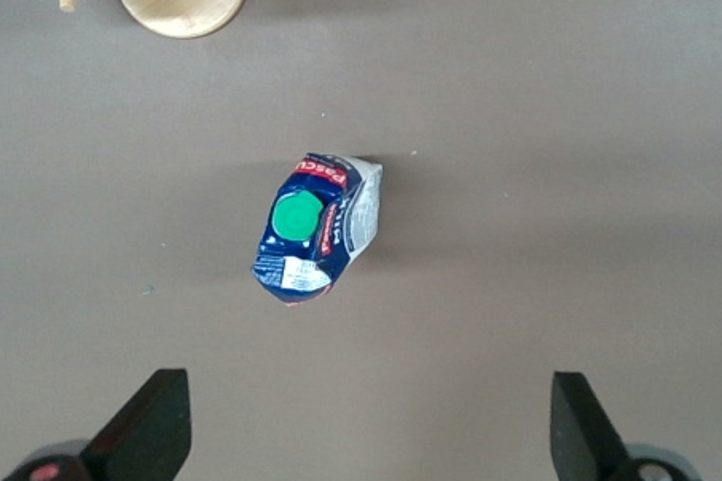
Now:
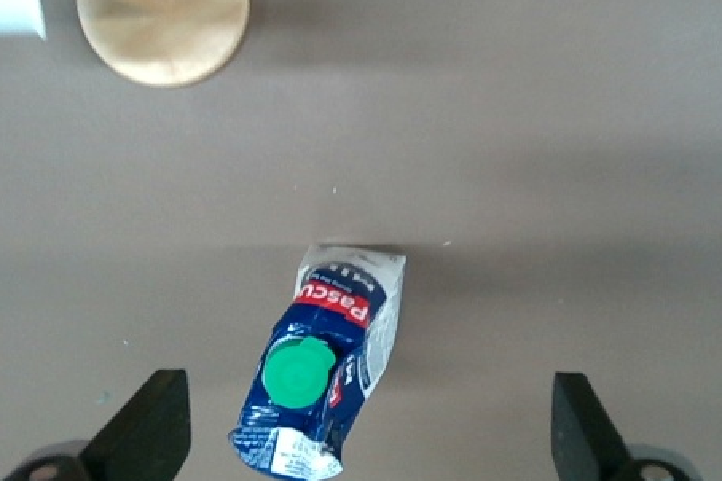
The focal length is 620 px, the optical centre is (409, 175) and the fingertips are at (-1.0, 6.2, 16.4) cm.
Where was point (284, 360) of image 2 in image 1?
[287, 207]
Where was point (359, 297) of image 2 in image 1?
[339, 169]
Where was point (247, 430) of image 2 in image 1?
[264, 259]
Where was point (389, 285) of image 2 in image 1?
[366, 175]
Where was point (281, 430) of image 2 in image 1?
[287, 259]
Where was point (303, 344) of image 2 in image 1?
[300, 196]
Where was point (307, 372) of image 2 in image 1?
[303, 215]
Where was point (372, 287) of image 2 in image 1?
[349, 168]
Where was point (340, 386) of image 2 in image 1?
[327, 228]
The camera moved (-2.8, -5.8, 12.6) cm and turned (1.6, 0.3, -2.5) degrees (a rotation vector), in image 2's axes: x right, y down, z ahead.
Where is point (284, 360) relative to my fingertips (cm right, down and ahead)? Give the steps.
In image 1: (287, 207)
Lens distortion: small
With the camera's turn undone = (287, 207) rotated by (-1.6, -0.3, 2.5) degrees = (282, 219)
Shift in y = 219 − 360 = -141 px
Pixels from centre = 219 − 175 = 44 px
Depth = (focal length × move down − pixels from centre × move ahead) / shift = (620 × (-5.8) − 44 × 12.6) / (-141) = (-3596 − 554.4) / (-141) = -4150.4 / (-141) = 29.4 cm
Right of the camera = (x − centre x) × depth / focal length = (284 − 409) × 29.4 / 620 = -5.9 cm
Down from the camera = (y − centre y) × depth / focal length = (360 − 175) × 29.4 / 620 = 8.8 cm
From the fingertips = (right, down, depth) − fingertips = (-5.9, 8.8, 29.4) − (-1.0, 6.2, 16.4) = (-4.9, 2.6, 13.0) cm
Would the fingertips close on that exact spot? no
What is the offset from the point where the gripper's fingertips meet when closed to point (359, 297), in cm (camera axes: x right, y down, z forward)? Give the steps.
In image 1: (339, 169)
Lens distortion: small
With the camera's turn undone = (339, 169) rotated by (-1.6, -0.3, 2.5) degrees = (336, 183)
Shift in y = 183 − 297 = -114 px
Pixels from centre = 183 − 175 = 8 px
Depth = (focal length × move down − pixels from centre × move ahead) / shift = (620 × (-5.8) − 8 × 12.6) / (-114) = (-3596 − 100.8) / (-114) = -3696.8 / (-114) = 32.4 cm
Right of the camera = (x − centre x) × depth / focal length = (359 − 409) × 32.4 / 620 = -2.6 cm
Down from the camera = (y − centre y) × depth / focal length = (297 − 175) × 32.4 / 620 = 6.4 cm
From the fingertips = (right, down, depth) − fingertips = (-2.6, 6.4, 32.4) − (-1.0, 6.2, 16.4) = (-1.6, 0.2, 16.0) cm
Would the fingertips close on that exact spot? no
